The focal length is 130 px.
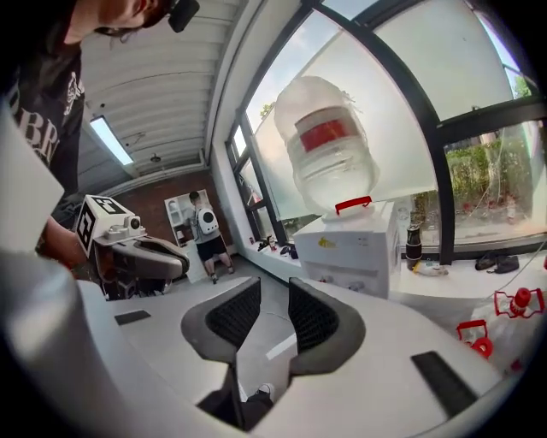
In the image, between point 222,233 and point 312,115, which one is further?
point 222,233

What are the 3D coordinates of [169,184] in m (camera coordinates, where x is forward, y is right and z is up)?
(2.747, -2.688, 0.830)

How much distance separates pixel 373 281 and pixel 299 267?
880 millimetres

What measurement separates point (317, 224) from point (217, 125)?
2.469 metres

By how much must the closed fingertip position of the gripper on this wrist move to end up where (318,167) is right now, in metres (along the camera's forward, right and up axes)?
(0.238, 0.131, 0.193)

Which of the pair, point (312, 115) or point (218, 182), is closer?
point (312, 115)

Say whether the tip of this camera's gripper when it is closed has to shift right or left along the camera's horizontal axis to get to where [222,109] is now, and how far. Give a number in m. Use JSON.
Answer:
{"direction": "left", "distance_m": 0.786}

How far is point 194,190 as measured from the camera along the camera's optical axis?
9.950ft

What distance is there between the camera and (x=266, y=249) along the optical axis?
186.5 centimetres

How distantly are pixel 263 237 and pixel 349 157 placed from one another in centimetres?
239.8

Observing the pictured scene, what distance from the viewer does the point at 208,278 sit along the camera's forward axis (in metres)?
2.322

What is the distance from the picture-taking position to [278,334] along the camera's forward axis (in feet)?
2.730

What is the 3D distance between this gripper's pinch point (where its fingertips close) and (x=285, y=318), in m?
1.218

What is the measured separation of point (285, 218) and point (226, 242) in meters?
2.183

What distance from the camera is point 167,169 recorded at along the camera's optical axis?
2603 millimetres

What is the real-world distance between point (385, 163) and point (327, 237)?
71.6 centimetres

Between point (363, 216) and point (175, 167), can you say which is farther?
point (175, 167)

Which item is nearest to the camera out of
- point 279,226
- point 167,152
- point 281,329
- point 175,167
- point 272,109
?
point 281,329

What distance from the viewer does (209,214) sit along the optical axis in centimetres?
212.1

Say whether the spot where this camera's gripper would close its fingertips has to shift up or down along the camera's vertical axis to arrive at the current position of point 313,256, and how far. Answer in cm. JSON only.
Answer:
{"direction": "down", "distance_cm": 7.7}

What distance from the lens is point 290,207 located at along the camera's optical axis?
1.559 meters

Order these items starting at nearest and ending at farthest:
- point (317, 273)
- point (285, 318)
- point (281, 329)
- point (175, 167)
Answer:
point (317, 273) < point (281, 329) < point (285, 318) < point (175, 167)

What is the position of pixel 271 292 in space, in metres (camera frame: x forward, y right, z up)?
(1.411, -0.039, -0.905)

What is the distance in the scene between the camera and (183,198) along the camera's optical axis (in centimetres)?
277.3

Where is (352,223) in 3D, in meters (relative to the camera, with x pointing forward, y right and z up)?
(0.320, 0.210, -0.019)

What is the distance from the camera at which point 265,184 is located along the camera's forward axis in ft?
5.804

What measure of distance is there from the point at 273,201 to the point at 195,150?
2635 mm
